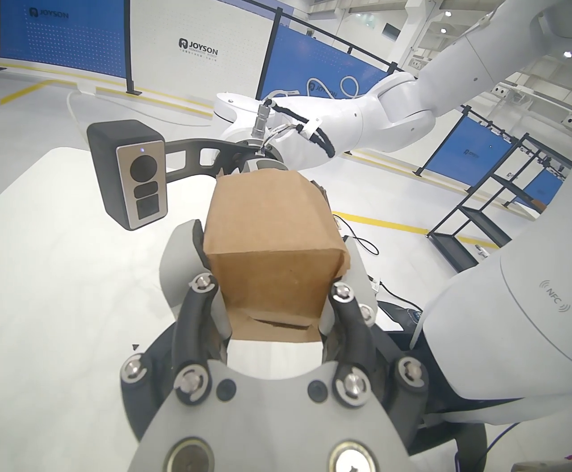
<question>The cardboard near (275, 248): how wide?</question>
<answer>65 mm</answer>
<question>What is the longest measurement of the cardboard near (275, 248)?</question>
<answer>102 mm</answer>
